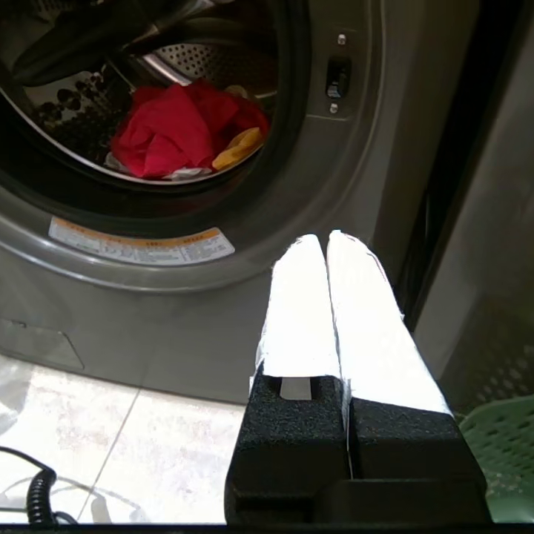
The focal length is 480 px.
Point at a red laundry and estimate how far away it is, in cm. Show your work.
Pixel: (185, 119)
Endpoints: (182, 86), (193, 167)
Size in pixels = sqrt((193 - 182)**2 + (167 - 86)**2) = 82 px
Physical size ~ 10.1 cm
Distance from the camera = focal length * physical size / size in pixels = 480 * 10.1 / 82 = 59.1 cm
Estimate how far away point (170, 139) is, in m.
0.604
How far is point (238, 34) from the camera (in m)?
0.879
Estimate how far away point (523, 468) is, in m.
0.622
